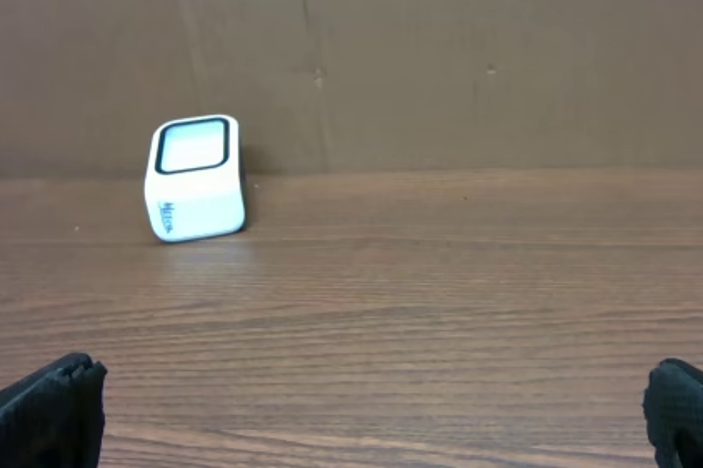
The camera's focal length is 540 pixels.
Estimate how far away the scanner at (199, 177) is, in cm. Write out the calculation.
True span ≈ 9.2 cm
Edge pixels: (144, 184), (242, 173)
Apparent span = sqrt((242 - 144)^2 + (184 - 173)^2) = 99 px
Depth = focal length * true span / apparent span = 540 * 9.2 / 99 = 50.2 cm
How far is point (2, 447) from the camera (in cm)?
7.1
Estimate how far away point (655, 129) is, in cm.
58.2
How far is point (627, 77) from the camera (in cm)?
56.3
